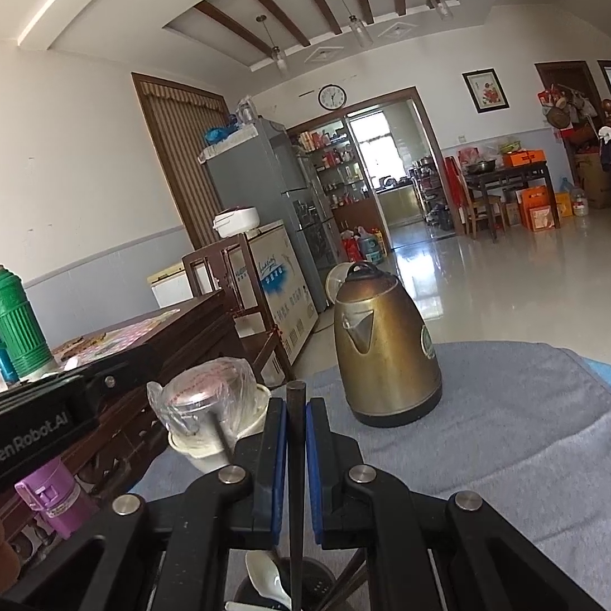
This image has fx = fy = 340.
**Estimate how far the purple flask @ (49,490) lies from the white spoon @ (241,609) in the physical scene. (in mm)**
224

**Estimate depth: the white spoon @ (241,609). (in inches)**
6.5

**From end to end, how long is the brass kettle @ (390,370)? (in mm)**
242

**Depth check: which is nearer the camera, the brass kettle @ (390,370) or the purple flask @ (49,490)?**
purple flask

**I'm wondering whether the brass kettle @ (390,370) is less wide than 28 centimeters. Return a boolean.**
true

